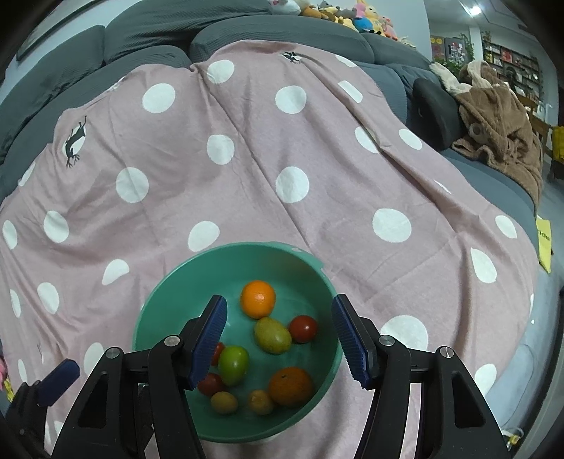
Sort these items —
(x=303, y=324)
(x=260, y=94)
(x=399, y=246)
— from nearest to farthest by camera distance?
(x=303, y=324), (x=399, y=246), (x=260, y=94)

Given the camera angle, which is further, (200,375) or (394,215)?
(394,215)

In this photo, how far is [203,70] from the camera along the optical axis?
1.138 feet

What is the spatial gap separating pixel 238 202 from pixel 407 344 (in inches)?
14.81

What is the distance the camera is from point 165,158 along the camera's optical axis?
0.349m

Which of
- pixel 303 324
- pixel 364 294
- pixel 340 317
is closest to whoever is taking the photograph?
pixel 340 317

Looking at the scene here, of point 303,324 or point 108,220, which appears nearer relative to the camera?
point 303,324

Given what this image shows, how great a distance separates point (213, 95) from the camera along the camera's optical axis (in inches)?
14.84

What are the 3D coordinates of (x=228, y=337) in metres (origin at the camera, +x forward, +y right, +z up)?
(0.242, -0.064, -0.116)

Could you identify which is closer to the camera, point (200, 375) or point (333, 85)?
point (200, 375)

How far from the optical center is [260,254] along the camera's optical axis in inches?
9.69

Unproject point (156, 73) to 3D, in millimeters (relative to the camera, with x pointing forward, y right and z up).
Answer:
(289, -256, 344)

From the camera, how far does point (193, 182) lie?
402mm

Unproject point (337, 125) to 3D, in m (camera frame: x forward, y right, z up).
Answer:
(0.372, 0.110, 0.226)

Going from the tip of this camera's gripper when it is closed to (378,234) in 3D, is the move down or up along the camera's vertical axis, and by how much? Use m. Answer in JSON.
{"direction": "up", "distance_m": 0.048}

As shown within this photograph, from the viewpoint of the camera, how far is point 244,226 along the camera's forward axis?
399mm

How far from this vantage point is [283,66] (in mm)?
374

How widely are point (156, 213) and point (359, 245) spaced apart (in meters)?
0.373

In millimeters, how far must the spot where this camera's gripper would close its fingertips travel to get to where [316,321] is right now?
110

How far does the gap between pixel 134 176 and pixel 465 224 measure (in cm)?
59.8

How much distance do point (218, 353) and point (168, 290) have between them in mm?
92

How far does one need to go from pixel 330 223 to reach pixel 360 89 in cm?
38.8

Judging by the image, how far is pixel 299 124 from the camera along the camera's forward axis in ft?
1.255

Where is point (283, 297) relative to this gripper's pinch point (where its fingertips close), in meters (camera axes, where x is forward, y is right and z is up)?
(0.134, 0.002, -0.032)

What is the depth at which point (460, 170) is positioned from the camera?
52.5 centimetres

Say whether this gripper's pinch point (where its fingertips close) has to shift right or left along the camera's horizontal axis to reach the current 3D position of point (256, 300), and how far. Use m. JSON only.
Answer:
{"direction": "left", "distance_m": 0.029}

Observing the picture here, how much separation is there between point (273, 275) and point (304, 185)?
7.69 inches
